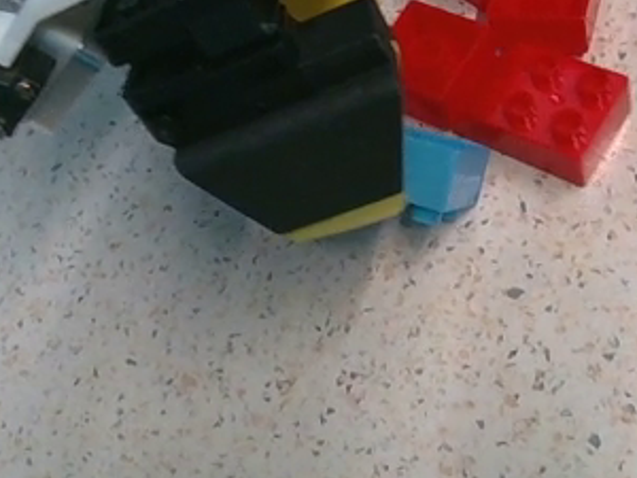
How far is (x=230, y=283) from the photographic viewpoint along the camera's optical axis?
289mm

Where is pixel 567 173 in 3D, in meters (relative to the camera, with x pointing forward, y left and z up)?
(0.259, -0.077, 0.021)

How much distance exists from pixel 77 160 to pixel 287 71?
169 mm

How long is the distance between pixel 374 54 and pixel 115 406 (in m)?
0.161

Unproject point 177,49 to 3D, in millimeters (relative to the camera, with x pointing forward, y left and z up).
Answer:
(195, 34, 46)

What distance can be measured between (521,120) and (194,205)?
0.123 meters

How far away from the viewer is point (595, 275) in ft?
0.821

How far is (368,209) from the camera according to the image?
22.0cm

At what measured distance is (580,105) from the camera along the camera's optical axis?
251 mm

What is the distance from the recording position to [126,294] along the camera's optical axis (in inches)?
11.87

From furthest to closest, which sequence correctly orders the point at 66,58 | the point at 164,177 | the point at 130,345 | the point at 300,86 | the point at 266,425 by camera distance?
1. the point at 164,177
2. the point at 130,345
3. the point at 266,425
4. the point at 66,58
5. the point at 300,86

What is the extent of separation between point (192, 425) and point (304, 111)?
12.5cm

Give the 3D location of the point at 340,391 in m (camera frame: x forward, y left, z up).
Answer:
(0.262, -0.007, -0.047)

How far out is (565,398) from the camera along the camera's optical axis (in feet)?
0.787

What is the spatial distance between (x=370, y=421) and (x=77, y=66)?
0.137 m

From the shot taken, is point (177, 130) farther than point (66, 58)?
No

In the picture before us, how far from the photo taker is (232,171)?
206 millimetres

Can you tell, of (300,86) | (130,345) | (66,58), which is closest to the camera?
(300,86)

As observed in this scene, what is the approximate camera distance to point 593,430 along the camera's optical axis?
0.234m

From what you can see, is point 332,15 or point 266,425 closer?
point 332,15

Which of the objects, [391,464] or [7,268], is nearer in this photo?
[391,464]

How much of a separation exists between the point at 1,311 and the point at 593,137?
0.736 feet

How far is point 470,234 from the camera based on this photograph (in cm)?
26.8
